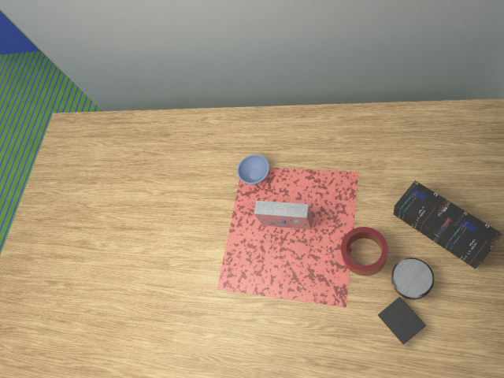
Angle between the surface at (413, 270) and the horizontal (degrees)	0°
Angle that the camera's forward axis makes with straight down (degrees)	28°
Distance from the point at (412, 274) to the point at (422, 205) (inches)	5.9 inches
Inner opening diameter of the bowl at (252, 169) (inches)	3.1 inches
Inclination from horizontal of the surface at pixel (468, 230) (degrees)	0°
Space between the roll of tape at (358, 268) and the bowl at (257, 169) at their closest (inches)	10.0 inches
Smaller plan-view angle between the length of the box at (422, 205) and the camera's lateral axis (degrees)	43°
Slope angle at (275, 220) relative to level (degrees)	89°
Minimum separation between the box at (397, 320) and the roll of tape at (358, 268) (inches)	2.7 inches
